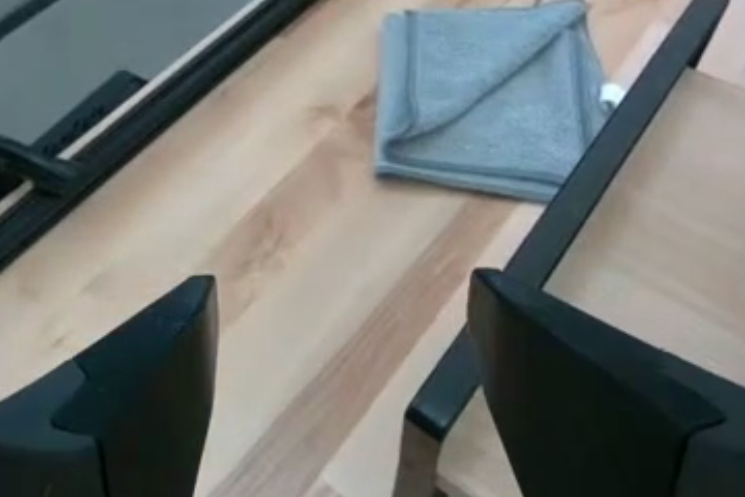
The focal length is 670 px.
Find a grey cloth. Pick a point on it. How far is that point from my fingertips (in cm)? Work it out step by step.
Where the fingertips would meet: at (340, 302), depth: about 11.0 cm
Grey cloth: at (489, 77), depth: about 45.8 cm
Forward = object depth - fingertip depth = 45.8 - 11.0 = 34.8 cm
Right of the fingertips: about 13.4 cm
Down from the fingertips: about -9.2 cm
Total distance = sqrt(forward^2 + right^2 + down^2) = sqrt(34.8^2 + 13.4^2 + (-9.2)^2) = 38.4 cm
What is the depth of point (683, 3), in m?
0.52
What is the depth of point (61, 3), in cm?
197.5
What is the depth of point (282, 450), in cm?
33.5
